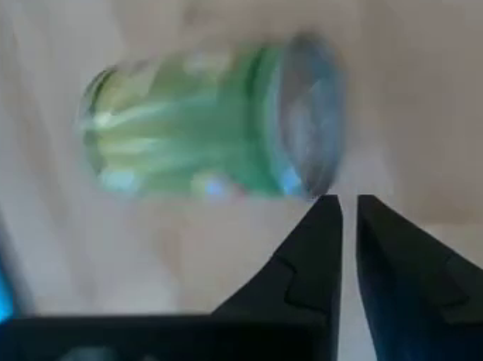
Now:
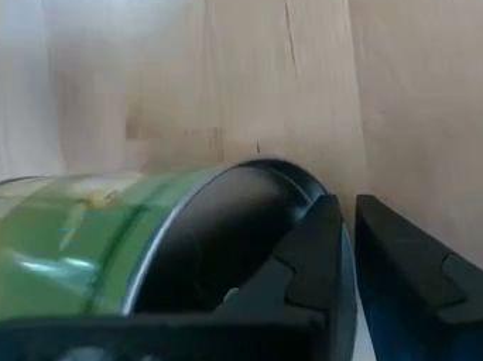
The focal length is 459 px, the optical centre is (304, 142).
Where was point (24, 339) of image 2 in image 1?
on the gripper
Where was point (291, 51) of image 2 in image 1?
out of view
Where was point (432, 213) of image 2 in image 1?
[408, 43]
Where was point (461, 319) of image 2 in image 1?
on the gripper
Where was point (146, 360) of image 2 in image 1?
on the gripper
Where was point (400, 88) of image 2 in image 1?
out of view
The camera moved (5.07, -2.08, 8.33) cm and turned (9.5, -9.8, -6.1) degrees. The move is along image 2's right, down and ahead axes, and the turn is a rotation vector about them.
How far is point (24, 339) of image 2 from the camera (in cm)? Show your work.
In image 1: it moves with the camera, so can't triangulate
Estimated depth ≈ 3.4 cm
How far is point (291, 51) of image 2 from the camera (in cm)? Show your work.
In image 1: out of view, so can't triangulate
Estimated depth ≈ 12.9 cm
